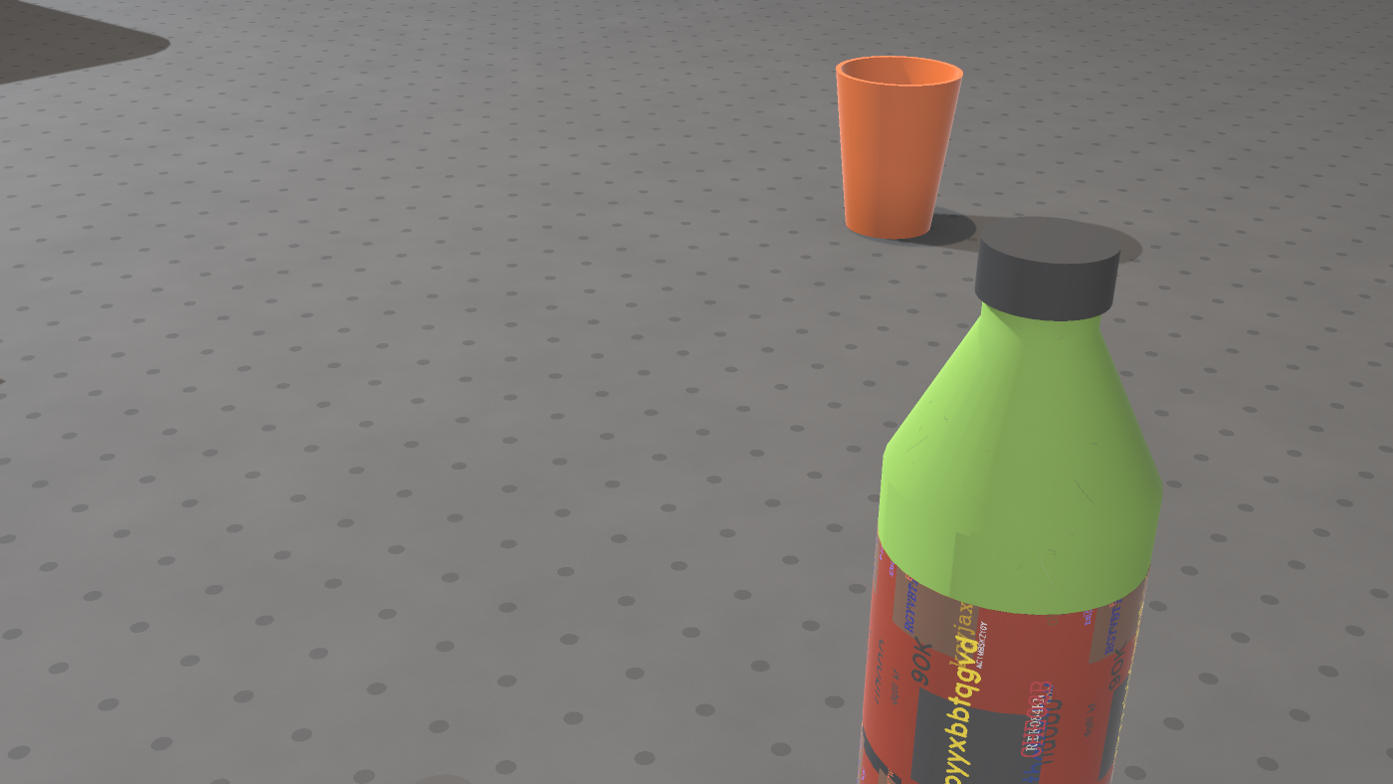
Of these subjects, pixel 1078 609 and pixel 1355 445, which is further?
pixel 1355 445

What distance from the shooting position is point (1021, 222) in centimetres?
32.0

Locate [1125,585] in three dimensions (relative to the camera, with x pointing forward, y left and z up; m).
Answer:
(0.320, -0.096, -0.043)

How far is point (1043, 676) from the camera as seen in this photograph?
12.71 inches

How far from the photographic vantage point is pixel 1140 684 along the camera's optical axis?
0.47 m

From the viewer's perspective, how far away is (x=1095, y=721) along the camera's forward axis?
0.34 meters

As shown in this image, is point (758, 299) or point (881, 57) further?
point (881, 57)

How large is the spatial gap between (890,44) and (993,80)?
0.15 m

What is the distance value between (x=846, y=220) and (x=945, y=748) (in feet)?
1.89

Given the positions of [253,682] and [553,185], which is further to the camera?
[553,185]

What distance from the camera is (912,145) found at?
0.83 m

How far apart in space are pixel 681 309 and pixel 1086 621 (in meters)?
0.46

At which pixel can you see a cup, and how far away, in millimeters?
(894,140), 826 millimeters

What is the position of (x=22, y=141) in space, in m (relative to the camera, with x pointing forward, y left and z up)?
(1.021, 0.482, 0.179)

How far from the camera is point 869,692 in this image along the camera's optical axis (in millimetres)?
360

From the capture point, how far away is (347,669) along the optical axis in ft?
1.57

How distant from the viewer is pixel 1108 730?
1.122 ft
